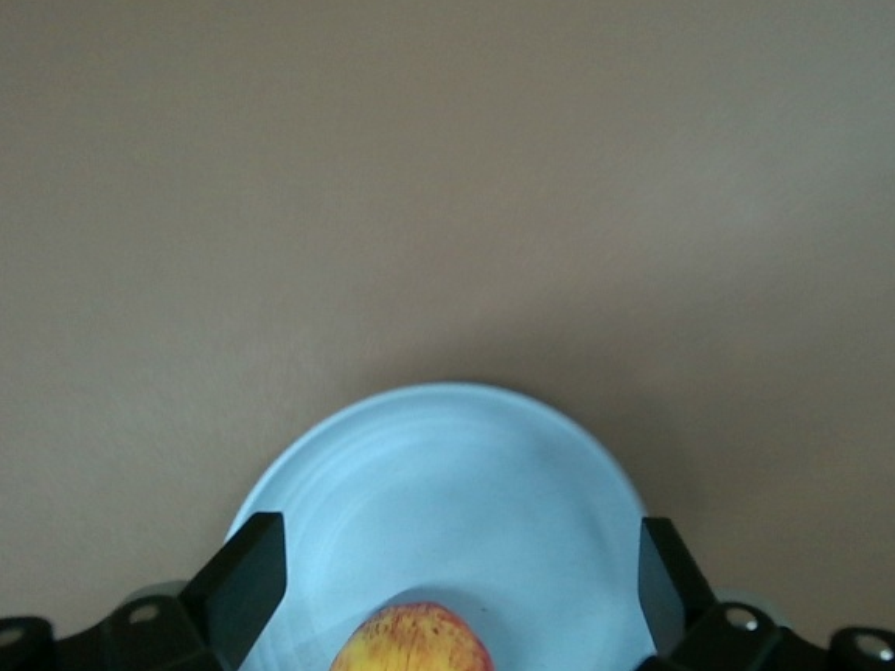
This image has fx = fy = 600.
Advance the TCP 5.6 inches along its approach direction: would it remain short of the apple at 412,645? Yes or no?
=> no
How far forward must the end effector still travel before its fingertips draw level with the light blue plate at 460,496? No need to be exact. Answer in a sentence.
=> Looking down the gripper's axis, the fingertips are behind the light blue plate at 460,496 by 5 inches.
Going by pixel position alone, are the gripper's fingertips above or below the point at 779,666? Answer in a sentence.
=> The gripper's fingertips appear above the point at 779,666 in the photo.
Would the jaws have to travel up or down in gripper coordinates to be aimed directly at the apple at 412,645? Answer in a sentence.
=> In the gripper's own frame, pointing straight at the apple at 412,645 requires the gripper to move down.
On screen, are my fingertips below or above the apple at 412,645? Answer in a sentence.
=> In the image, the fingertips are above the apple at 412,645.
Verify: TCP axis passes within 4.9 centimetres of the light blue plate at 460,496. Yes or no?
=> yes
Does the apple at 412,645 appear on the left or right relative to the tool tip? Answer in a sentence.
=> To reach the apple at 412,645, the hand has to go left.
